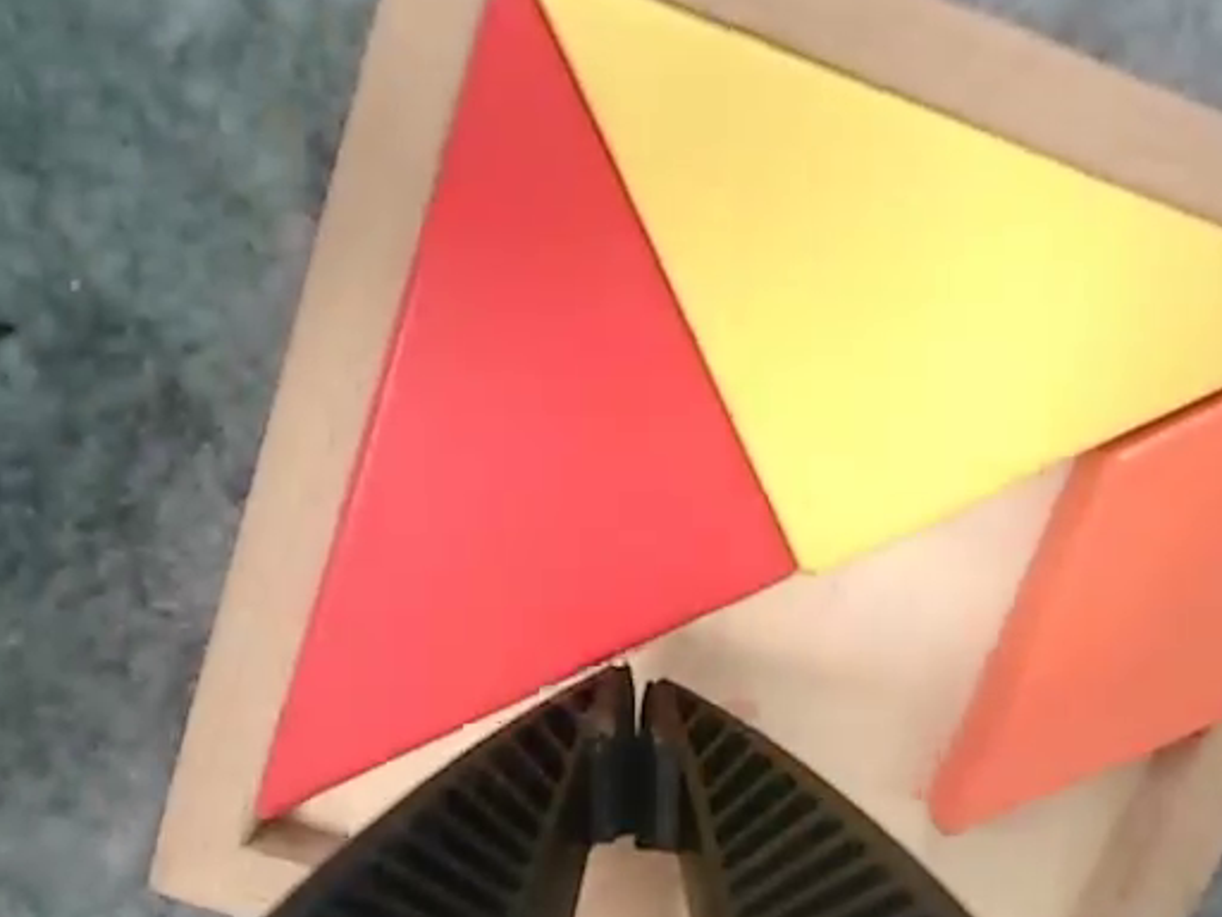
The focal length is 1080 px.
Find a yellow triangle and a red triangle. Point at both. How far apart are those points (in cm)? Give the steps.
Yellow triangle: at (934, 311), depth ~ 11.5 cm
Red triangle: at (557, 502), depth ~ 11.9 cm
Offset across the image ~ 4.5 cm
Depth offset = 11.9 - 11.5 = 0.4 cm
Straight-line distance = sqrt(offset across the image**2 + depth offset**2) = sqrt(4.5**2 + 0.4**2) = 4.5 cm
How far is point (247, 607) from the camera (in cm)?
12.1
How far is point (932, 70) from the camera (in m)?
0.109
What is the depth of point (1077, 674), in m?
0.125
